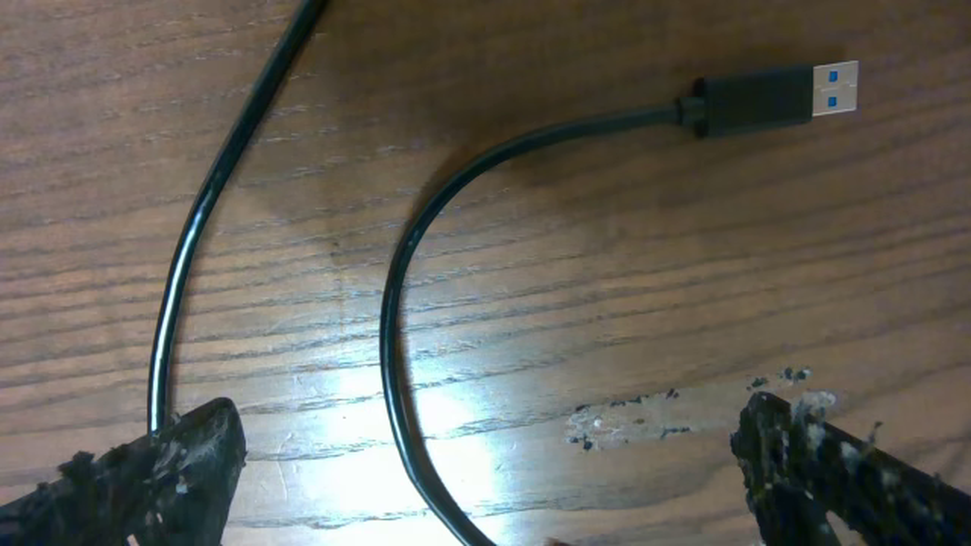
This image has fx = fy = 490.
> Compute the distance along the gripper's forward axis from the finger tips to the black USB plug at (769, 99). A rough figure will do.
0.06 m in the pointing direction.
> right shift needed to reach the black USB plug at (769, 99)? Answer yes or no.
Yes
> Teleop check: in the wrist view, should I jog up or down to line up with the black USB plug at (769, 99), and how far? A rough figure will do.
Looks like 0.06 m up.
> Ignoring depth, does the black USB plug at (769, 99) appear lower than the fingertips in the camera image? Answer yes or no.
No.
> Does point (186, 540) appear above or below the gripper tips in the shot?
Point (186, 540) appears below the gripper tips in the shot.
